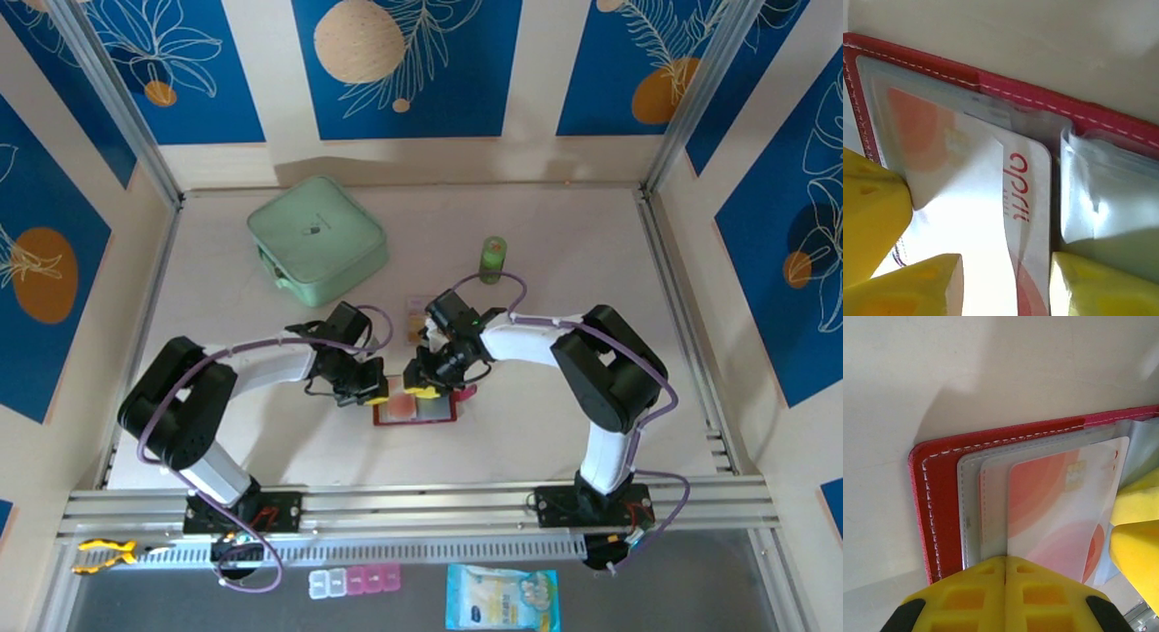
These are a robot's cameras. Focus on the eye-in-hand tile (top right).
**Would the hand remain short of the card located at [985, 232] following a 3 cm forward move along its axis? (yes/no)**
no

